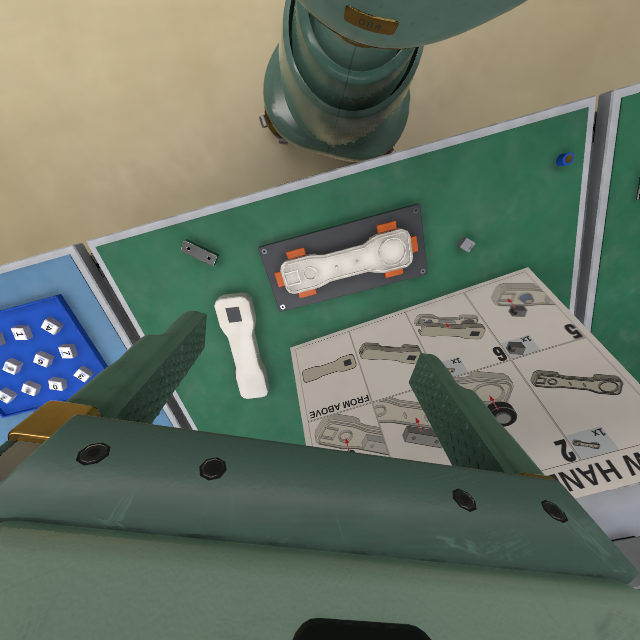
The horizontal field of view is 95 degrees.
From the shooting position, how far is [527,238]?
1.513 feet

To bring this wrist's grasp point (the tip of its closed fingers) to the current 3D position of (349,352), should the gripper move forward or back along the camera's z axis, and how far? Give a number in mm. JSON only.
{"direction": "forward", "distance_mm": 328}

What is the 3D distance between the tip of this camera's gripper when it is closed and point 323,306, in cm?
34.6

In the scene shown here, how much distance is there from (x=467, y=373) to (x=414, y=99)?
117.1cm

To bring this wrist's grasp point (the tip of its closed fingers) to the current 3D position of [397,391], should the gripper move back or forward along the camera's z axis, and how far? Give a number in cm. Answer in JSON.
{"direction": "forward", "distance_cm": 27.0}

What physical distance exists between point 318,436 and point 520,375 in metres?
0.289

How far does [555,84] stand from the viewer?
1.108 meters

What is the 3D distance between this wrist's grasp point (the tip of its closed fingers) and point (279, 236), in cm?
33.5

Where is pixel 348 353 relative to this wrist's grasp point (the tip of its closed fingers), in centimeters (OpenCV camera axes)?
(5.0, 4.0, 32.8)

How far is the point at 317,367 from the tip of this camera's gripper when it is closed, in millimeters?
335

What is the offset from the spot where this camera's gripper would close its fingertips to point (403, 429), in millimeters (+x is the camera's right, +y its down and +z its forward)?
(116, 133, 240)

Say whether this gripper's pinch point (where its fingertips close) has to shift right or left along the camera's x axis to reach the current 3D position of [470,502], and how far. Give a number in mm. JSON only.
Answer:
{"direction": "right", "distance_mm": 33}

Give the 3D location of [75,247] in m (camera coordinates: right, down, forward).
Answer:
(-0.379, -0.112, 0.448)

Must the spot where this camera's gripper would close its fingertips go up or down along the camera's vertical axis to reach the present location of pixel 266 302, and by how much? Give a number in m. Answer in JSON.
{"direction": "up", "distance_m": 0.045}

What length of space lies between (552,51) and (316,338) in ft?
4.752

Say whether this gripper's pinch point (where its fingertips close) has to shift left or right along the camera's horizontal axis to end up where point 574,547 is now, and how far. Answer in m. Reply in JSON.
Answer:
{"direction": "right", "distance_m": 0.051}

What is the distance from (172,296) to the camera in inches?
18.91

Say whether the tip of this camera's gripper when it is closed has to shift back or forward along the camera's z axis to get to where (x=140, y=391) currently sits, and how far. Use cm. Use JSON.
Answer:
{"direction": "back", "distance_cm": 6.6}

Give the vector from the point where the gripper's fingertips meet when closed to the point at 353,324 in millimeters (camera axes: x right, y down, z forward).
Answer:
(62, -8, 359)

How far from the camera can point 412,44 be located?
0.352m
